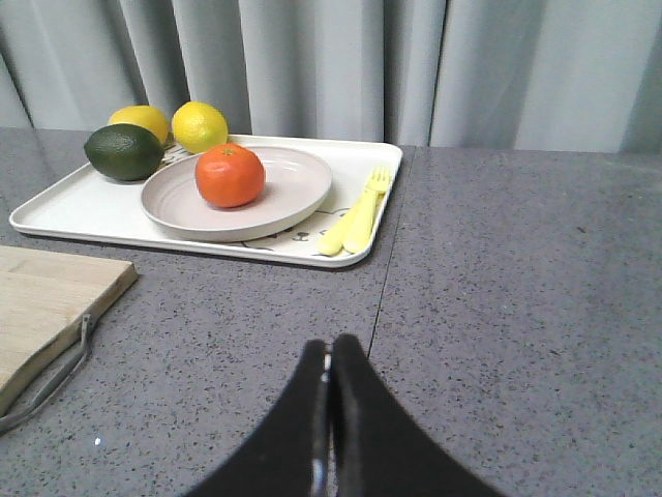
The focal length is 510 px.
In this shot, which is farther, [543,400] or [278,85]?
[278,85]

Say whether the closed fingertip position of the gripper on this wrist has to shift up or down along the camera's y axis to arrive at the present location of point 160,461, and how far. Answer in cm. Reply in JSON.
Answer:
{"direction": "down", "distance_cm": 9.4}

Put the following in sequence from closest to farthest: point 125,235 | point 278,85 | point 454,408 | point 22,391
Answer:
point 454,408
point 22,391
point 125,235
point 278,85

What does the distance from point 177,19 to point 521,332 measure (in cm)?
57.1

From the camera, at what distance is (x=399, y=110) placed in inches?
26.32

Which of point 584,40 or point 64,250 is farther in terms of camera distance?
point 584,40

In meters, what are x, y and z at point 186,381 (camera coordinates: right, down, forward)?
(-0.093, 0.096, 0.339)

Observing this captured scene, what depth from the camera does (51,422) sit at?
316mm

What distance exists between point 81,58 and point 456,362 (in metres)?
0.659

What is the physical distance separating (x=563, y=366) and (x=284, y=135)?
496 millimetres

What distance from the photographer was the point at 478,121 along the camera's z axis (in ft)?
2.159

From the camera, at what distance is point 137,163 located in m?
0.583

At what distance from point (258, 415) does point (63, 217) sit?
354 millimetres

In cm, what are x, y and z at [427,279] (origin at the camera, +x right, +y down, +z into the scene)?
(8.3, 3.5, 42.5)

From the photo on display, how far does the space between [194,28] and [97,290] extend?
0.416 metres

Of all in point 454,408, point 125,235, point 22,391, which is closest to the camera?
point 454,408

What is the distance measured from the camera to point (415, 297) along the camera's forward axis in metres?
0.404

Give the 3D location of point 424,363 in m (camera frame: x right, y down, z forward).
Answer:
(0.065, 0.086, 0.344)

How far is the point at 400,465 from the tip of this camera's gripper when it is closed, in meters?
0.050

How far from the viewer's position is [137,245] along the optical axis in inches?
19.20

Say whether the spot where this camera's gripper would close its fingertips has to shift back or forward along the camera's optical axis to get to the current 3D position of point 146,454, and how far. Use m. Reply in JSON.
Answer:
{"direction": "forward", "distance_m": 0.177}

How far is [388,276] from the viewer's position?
0.429m

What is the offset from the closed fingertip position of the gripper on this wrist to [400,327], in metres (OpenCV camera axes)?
(0.051, 0.035, 0.258)

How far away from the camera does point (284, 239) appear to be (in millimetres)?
483

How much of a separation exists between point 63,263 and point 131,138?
19.2cm

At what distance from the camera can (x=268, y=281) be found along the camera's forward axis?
0.432m
